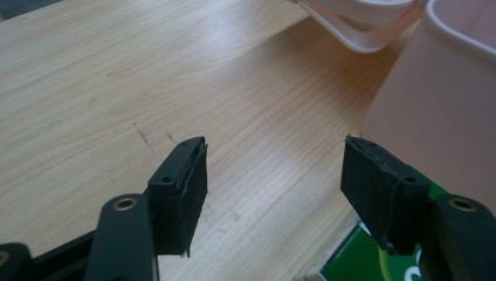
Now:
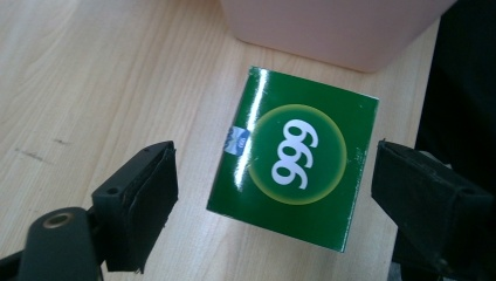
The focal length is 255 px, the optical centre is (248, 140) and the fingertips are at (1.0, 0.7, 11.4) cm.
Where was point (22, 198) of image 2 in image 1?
[110, 163]
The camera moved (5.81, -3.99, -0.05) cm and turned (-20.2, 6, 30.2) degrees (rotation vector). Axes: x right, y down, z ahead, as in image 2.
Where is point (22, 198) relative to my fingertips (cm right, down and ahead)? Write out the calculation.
In image 1: (110, 163)
Lens distortion: small
Without the rotation = (110, 163) rotated by (20.2, -6, -30.2) degrees = (86, 152)
Disparity in x = 86 - 22 = 64 px
Pixels from centre = 86 - 248 = -162 px
Depth = (focal length * move right - pixels from centre * move ahead) / disparity = (255 * 5.81 - (-162) * (-0.05)) / 64 = (1481.55 - 8.1) / 64 = 1473.45 / 64 = 23.0 cm
Right of the camera: about -20.6 cm
Down from the camera: about 5.3 cm
From the fingertips = (right, down, depth) - fingertips = (-20.6, 5.3, 23.0) - (1.0, 0.7, 11.4) = (-21.6, 4.6, 11.6) cm
Between the fingers? no
